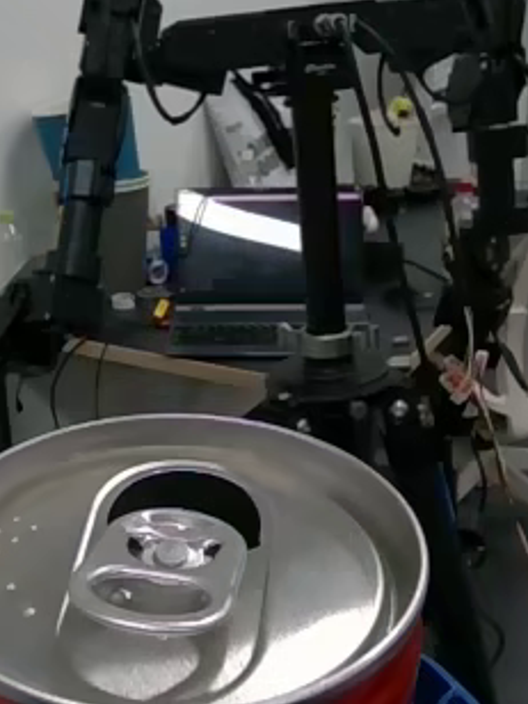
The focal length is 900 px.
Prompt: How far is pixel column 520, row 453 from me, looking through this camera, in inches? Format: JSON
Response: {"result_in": 99.1}

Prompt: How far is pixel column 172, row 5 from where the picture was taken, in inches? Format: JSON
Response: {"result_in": 83.5}

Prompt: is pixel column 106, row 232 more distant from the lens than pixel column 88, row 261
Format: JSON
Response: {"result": true}

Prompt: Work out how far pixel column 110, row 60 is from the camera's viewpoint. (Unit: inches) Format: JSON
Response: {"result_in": 25.2}

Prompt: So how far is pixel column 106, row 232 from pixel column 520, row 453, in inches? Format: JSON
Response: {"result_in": 54.2}

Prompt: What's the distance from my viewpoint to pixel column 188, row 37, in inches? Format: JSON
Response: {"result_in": 24.8}

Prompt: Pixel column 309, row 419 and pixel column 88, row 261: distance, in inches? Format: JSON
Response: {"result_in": 8.5}

